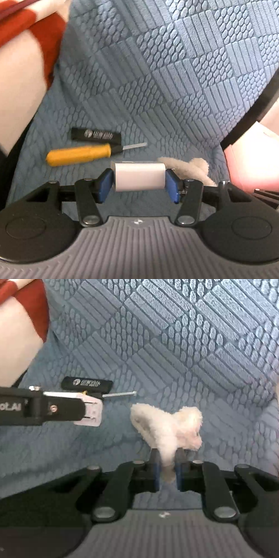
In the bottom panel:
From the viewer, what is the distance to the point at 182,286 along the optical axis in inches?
7.13

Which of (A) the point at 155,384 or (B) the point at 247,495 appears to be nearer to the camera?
(B) the point at 247,495

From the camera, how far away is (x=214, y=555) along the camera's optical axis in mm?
40

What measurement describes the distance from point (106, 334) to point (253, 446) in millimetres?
238

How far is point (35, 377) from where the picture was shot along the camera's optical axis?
29.0cm

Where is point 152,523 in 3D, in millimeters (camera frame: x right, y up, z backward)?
(3, -31, -55)

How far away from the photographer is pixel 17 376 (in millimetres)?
281

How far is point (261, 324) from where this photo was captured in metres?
0.169

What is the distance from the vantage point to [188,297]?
188 mm

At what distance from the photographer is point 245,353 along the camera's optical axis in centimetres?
20.1

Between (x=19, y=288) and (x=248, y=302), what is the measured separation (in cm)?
32.3

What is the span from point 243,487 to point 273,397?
21.6cm

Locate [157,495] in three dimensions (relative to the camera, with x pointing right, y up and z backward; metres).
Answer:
(0.016, -0.077, -0.194)

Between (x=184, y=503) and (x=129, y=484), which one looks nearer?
(x=129, y=484)

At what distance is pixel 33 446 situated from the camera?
0.797ft

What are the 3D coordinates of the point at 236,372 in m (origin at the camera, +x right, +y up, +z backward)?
(0.115, 0.055, -0.222)

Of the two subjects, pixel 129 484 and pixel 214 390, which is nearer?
pixel 129 484

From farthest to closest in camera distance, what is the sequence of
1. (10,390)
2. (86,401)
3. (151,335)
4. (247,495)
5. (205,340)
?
(151,335), (205,340), (86,401), (10,390), (247,495)

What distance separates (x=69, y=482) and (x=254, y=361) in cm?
22.2

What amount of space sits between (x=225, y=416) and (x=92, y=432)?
166mm

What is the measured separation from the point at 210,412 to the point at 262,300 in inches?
5.85

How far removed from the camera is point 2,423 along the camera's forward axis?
0.086 meters

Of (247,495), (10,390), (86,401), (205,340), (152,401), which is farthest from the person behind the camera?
(152,401)
